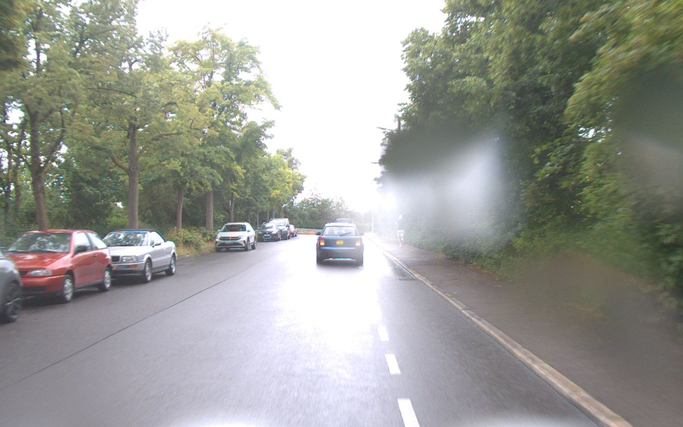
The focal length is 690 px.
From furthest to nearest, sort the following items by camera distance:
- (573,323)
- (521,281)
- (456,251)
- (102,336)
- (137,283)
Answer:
(456,251), (137,283), (521,281), (573,323), (102,336)

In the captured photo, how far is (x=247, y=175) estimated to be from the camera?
161 feet

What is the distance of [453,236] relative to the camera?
24.0 m

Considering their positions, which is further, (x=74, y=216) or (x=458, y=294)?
(x=74, y=216)

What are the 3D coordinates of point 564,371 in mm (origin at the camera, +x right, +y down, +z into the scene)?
(2218, 1502, 6833)

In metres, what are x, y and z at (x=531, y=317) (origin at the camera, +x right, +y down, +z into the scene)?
(2.93, 1.52, 10.59)

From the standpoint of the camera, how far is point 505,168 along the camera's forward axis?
1794 cm

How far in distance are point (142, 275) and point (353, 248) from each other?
8.25 metres

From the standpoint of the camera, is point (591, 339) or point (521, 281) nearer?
point (591, 339)

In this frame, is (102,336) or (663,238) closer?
(663,238)

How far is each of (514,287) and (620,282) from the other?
5.58 metres

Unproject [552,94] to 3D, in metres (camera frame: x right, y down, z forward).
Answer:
(4.67, -2.52, 15.21)

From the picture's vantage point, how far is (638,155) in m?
8.14

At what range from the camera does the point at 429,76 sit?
1695 cm

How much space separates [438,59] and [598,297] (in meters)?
8.94

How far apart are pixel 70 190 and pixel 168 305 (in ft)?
70.3

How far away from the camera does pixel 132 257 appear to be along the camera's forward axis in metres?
17.8

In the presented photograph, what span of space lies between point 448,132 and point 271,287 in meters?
5.76

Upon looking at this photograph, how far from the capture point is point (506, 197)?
54.2ft

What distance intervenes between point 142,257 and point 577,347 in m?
12.8

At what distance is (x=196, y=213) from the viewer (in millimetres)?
54736

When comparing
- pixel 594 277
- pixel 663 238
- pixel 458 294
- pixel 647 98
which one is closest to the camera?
pixel 647 98

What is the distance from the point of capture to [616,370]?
6838mm
